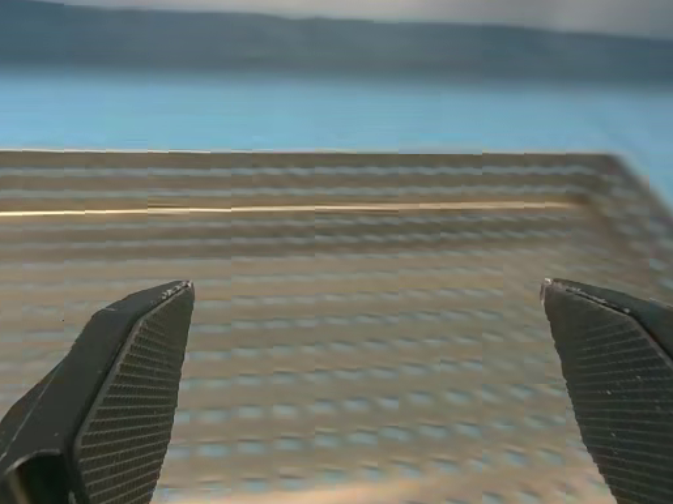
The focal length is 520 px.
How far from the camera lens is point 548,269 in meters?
0.33

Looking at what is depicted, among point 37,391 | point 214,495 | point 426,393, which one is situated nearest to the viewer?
point 37,391

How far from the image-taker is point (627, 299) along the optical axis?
0.09m

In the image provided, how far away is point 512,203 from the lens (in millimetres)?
367

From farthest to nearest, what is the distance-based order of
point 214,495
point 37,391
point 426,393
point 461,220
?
1. point 461,220
2. point 426,393
3. point 214,495
4. point 37,391

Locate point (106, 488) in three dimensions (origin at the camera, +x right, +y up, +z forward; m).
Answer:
(-0.029, -0.030, 0.063)

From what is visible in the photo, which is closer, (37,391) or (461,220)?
(37,391)

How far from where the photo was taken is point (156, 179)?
29.9cm

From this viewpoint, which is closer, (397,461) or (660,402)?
(660,402)

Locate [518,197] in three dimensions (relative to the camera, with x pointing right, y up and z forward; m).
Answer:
(0.126, 0.038, 0.367)

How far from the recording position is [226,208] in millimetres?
320

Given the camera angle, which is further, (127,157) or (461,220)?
(461,220)

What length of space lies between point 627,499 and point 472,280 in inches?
9.51

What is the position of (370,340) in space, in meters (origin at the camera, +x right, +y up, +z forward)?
(0.018, -0.046, 0.275)

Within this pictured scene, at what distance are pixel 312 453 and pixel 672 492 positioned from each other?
6.68 inches

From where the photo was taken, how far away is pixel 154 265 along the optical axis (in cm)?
28.8

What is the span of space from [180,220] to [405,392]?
165 millimetres

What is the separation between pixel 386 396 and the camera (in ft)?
0.82

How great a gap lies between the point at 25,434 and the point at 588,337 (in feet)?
0.28

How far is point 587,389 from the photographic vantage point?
90 mm

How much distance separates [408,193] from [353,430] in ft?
0.54

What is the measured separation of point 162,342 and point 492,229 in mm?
300

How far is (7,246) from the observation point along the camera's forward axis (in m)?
0.28
